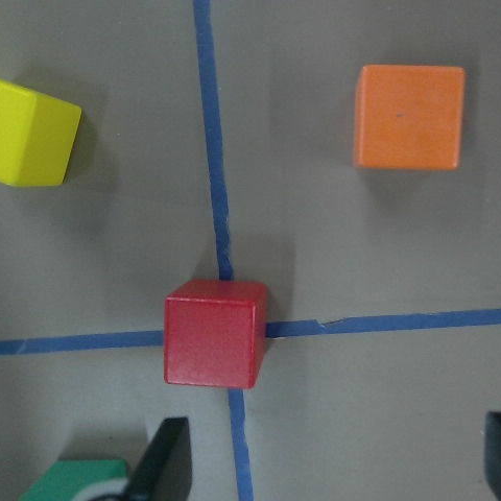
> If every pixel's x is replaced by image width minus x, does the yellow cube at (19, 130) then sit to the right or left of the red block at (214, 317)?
right
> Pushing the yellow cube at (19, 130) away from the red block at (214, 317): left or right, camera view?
left
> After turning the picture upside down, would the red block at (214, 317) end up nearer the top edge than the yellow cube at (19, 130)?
yes
